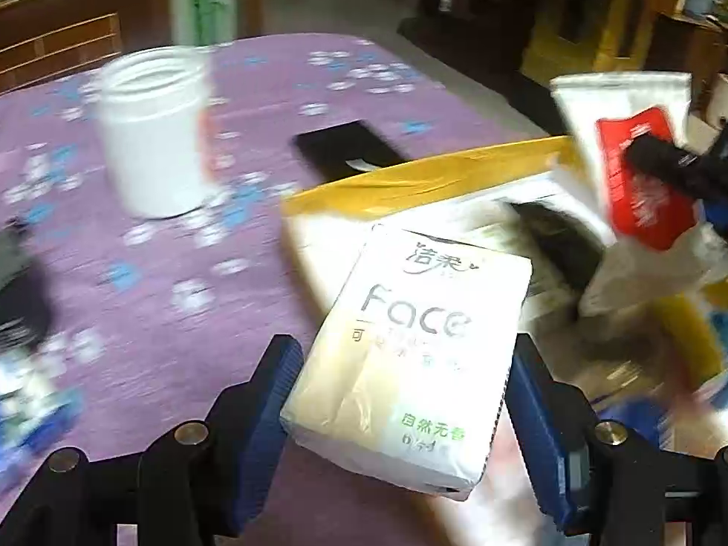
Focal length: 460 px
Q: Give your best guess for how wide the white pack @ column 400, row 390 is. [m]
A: 0.04
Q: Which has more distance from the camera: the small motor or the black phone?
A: black phone
